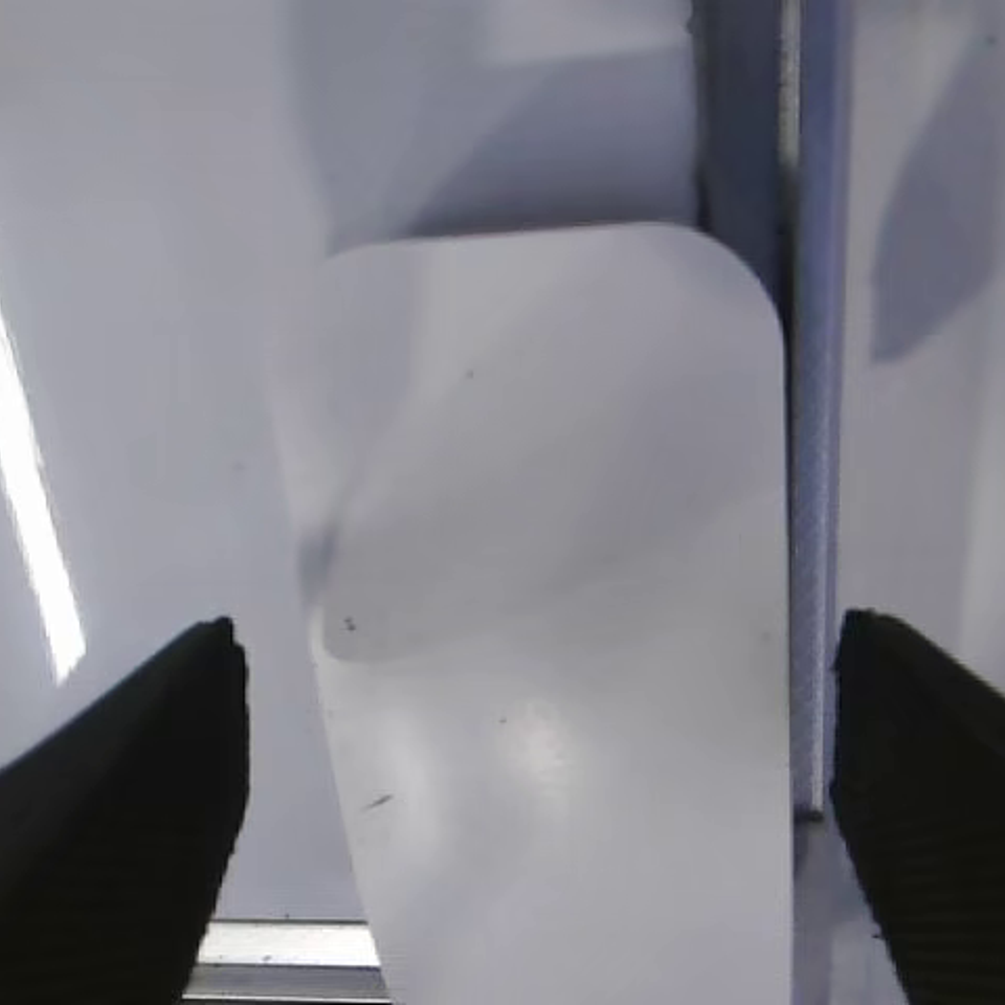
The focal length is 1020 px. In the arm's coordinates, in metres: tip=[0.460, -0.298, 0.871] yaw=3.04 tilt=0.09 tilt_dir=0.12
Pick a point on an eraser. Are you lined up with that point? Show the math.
Eraser: at (549, 608)
Going straight down, the gripper lands at: (540, 630)
Offset right in the picture ≈ 0.001 m
Offset up in the picture ≈ 0.003 m
Picture right, in the arm's axes = (cos(yaw), sin(yaw)) = (cos(3.04), sin(3.04)) = (-0.995, 0.101)
Picture up, in the arm's axes = (-sin(yaw), cos(yaw)) = (-0.101, -0.995)
Move = offset right × picture right + offset up × picture up = 0.001 × (-0.995, 0.101) + 0.003 × (-0.101, -0.995) = (-0.001, -0.003) m
New position = tip + move = (0.460, -0.298) + (-0.001, -0.003) = (0.459, -0.301) m
Distance to move = √((-0.001)² + (-0.003)²) = 0.003 m
Lined up (within 0.02 m)? 0.003 < 0.02, so yes
